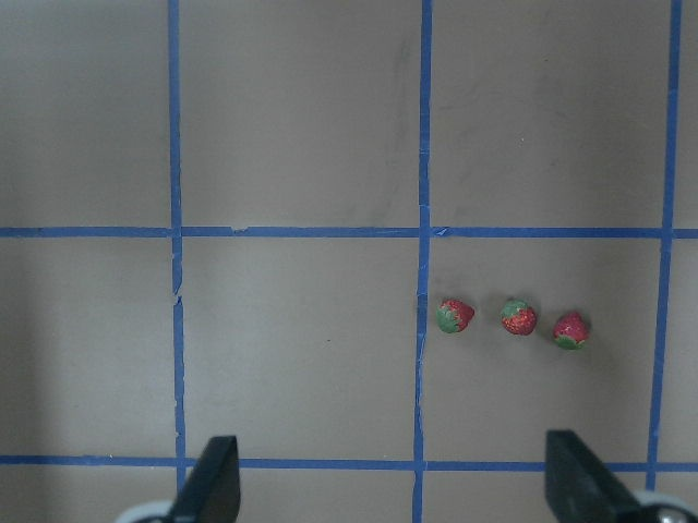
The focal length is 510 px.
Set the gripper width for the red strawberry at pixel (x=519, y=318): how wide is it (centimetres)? roughly 3.1 centimetres
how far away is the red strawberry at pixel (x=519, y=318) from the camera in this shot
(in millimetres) roughly 470 millimetres
